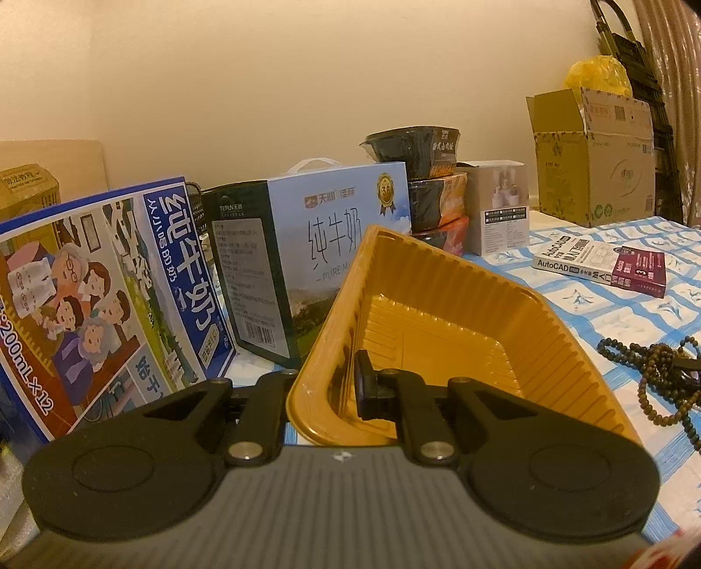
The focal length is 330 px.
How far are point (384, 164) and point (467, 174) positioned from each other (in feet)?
0.80

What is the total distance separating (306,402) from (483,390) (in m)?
0.05

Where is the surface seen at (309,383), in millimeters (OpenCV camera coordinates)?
(-10, 36, 106)

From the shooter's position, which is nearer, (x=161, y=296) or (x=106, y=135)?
(x=161, y=296)

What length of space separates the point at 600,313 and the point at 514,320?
0.515 ft

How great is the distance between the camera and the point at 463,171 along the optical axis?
587mm

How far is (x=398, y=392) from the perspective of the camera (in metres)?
0.09

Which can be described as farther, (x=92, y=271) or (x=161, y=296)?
(x=161, y=296)

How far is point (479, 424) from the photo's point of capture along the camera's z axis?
0.07 meters

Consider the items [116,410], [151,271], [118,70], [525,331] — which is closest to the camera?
[116,410]

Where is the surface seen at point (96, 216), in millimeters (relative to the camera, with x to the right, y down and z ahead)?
(-167, -41, 175)

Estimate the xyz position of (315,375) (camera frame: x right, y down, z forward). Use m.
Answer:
(-0.009, 0.035, 0.111)

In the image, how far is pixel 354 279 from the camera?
0.20 m

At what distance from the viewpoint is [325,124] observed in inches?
41.50

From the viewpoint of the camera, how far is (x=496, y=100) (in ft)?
3.42

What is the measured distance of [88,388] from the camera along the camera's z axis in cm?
14.4

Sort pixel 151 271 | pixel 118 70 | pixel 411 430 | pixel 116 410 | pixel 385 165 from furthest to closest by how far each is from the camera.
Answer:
pixel 118 70 → pixel 385 165 → pixel 151 271 → pixel 116 410 → pixel 411 430

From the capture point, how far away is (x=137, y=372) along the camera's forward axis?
0.20m

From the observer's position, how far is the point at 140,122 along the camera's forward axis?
3.200ft

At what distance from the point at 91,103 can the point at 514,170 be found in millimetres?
1502

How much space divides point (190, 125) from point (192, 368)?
105.0 cm

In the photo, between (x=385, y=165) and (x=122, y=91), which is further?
(x=122, y=91)

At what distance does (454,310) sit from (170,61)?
1.28 m
